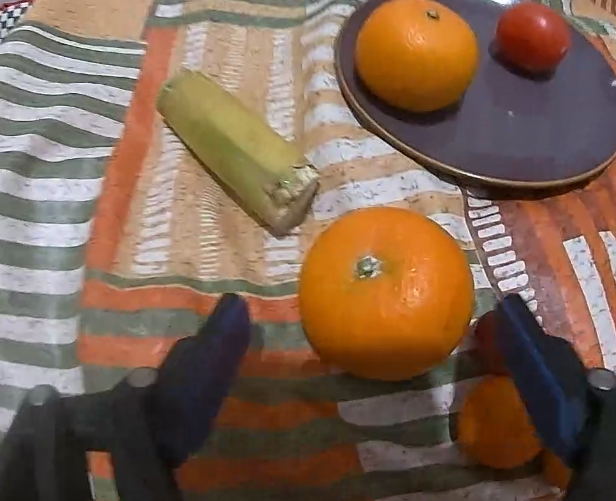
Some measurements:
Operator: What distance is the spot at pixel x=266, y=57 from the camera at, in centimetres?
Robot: 24.2
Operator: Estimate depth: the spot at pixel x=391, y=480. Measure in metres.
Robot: 0.117
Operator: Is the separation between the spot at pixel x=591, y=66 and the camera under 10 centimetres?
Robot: No
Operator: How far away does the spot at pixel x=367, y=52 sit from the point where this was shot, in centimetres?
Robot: 17.9
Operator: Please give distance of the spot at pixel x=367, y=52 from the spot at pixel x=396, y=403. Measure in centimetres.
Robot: 16.4
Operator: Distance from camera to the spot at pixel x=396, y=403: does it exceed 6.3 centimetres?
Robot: Yes
